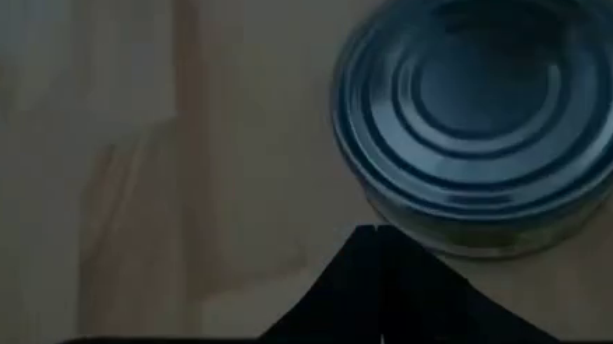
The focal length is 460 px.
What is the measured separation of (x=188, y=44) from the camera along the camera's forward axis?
20.9 cm

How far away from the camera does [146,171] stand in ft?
0.615

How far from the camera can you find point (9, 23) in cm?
26.8

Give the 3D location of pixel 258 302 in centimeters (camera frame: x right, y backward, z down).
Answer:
(-1.5, -14.9, 4.2)

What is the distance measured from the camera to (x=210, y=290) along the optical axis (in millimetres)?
156

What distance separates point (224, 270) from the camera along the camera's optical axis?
157 mm

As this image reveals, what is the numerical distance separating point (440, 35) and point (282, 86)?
0.073m

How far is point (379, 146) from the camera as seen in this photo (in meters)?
0.119

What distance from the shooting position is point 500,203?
10.6cm

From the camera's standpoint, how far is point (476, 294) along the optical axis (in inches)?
2.72

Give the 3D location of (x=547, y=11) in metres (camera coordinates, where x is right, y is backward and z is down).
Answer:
(0.065, -0.118, -0.043)

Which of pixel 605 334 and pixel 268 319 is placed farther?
pixel 268 319

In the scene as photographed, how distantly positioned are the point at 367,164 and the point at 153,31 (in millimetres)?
150

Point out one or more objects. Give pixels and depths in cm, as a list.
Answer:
- tin [493, 98]: 11.5 cm

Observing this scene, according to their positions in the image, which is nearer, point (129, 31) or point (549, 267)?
point (549, 267)

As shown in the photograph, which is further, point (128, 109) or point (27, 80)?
point (27, 80)

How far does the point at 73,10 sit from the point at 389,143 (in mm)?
214
